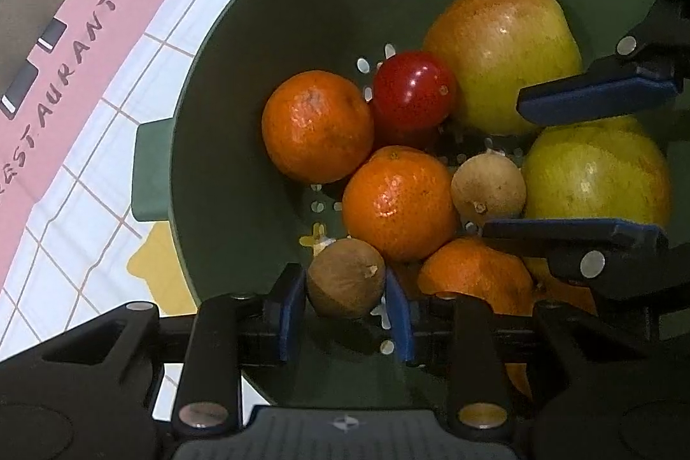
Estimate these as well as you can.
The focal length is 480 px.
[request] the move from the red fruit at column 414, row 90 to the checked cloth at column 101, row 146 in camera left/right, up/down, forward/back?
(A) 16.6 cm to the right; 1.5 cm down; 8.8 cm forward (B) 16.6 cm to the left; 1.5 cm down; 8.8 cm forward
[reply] (B) 16.6 cm to the left; 1.5 cm down; 8.8 cm forward
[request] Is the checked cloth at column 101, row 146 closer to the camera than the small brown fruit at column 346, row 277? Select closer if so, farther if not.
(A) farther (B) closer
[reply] (A) farther
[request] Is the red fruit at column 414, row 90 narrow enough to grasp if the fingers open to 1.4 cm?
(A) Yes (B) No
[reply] (B) No
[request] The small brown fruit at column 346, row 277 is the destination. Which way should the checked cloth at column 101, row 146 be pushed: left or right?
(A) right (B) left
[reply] (A) right
